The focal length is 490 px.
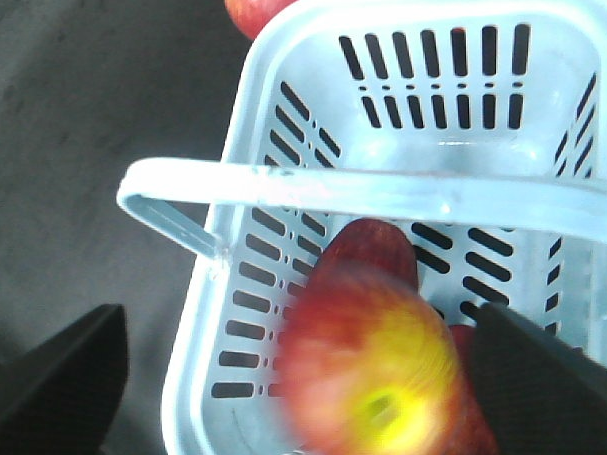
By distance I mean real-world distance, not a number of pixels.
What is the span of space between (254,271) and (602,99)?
19.8 cm

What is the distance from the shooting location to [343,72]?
31.8cm

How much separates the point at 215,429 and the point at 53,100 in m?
0.483

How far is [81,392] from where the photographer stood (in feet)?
0.293

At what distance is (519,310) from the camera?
33.1cm

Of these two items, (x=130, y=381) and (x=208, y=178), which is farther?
(x=130, y=381)

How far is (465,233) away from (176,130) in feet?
0.993

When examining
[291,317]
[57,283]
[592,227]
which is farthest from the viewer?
[57,283]

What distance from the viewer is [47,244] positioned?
0.513m

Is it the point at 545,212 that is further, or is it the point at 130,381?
the point at 130,381

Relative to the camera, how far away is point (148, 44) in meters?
0.557

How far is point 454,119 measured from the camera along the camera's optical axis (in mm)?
355

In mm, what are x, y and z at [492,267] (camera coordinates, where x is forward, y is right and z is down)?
(344, 129, 27)

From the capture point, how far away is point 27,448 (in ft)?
0.243

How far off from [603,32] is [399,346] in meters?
0.181

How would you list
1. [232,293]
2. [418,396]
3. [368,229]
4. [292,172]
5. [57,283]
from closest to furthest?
[292,172], [418,396], [232,293], [368,229], [57,283]

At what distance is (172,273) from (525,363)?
1.287ft

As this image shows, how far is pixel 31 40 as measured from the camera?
63.5 centimetres

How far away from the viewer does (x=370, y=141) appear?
38.9 cm

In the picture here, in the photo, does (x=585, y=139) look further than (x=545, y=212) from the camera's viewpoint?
Yes

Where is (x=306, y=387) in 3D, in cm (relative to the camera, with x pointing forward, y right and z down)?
(20.0, 0.1, 6.4)

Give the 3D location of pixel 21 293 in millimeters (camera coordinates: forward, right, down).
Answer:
(505, -284, 66)

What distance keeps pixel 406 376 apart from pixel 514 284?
7.01 inches
